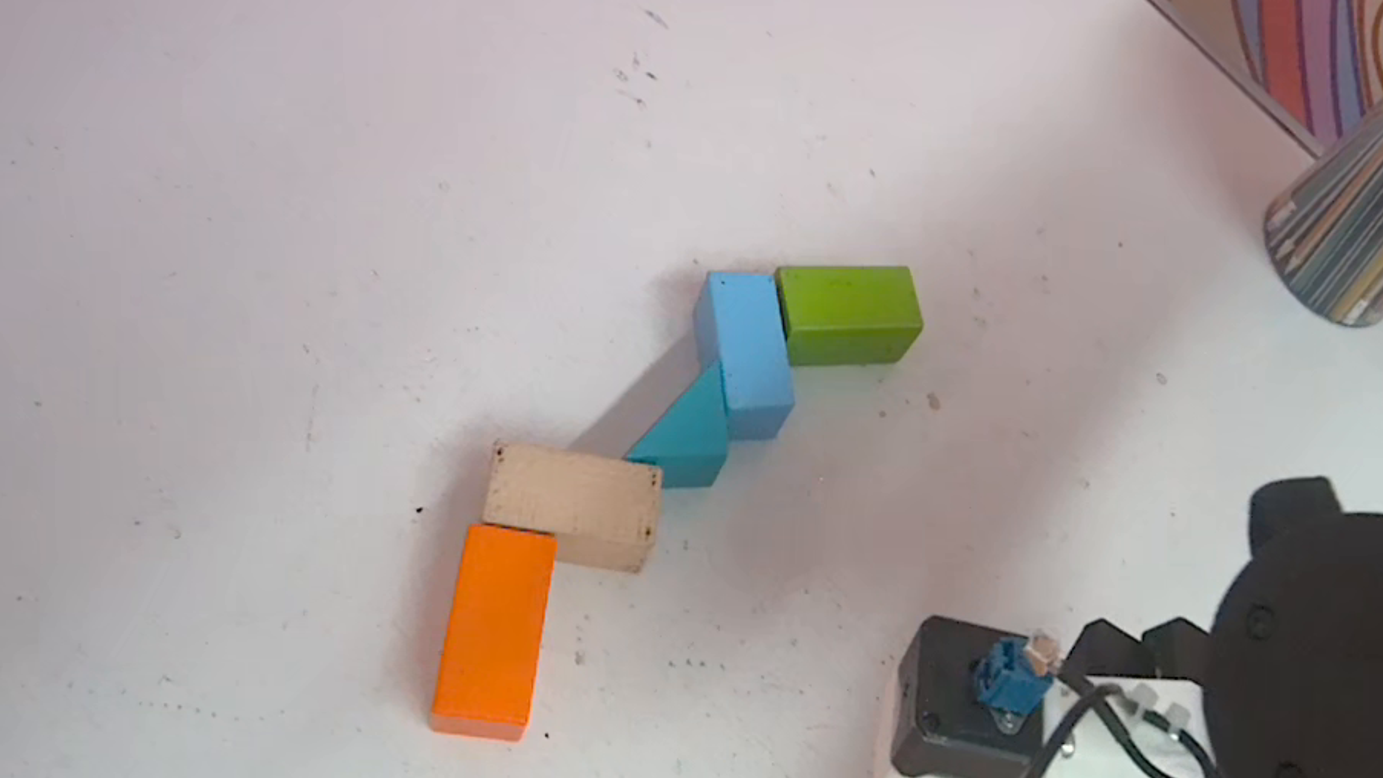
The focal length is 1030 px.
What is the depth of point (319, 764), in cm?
32.4
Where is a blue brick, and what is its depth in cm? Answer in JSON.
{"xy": [738, 322], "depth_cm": 40.4}
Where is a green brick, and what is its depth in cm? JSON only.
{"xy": [850, 310], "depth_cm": 42.2}
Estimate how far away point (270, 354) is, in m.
0.373
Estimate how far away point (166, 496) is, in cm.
34.3
